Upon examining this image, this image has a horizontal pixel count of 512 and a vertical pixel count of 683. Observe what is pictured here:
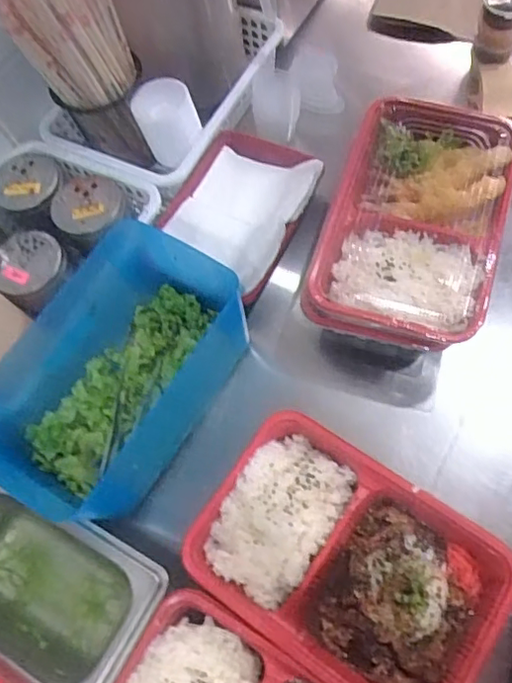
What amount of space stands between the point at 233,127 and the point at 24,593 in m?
0.476

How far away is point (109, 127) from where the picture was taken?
0.589 metres

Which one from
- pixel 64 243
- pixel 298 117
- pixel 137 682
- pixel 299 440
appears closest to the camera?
pixel 137 682

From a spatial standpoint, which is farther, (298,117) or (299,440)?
(298,117)

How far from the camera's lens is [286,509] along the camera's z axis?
442 mm

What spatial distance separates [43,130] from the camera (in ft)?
2.030

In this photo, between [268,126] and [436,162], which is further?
[268,126]

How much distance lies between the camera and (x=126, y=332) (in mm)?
567

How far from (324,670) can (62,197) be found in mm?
436

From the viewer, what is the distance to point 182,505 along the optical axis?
53.4 cm

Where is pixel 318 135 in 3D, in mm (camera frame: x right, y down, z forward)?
(72, -234, 652)

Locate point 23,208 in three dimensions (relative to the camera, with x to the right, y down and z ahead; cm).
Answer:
(-21.2, -12.5, 57.0)

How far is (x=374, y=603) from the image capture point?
43.9 centimetres

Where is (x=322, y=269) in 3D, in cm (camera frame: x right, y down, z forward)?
(5.6, -6.1, 48.4)

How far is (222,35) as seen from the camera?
0.609 m

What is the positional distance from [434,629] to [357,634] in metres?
0.055

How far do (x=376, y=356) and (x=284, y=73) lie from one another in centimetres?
31.7

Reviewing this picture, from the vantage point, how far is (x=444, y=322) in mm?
441

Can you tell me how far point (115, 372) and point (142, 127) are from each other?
0.238m

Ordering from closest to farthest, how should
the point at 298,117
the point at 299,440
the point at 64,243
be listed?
the point at 299,440
the point at 64,243
the point at 298,117

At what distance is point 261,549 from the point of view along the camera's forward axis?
447 millimetres

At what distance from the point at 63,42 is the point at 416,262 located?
34.0 centimetres
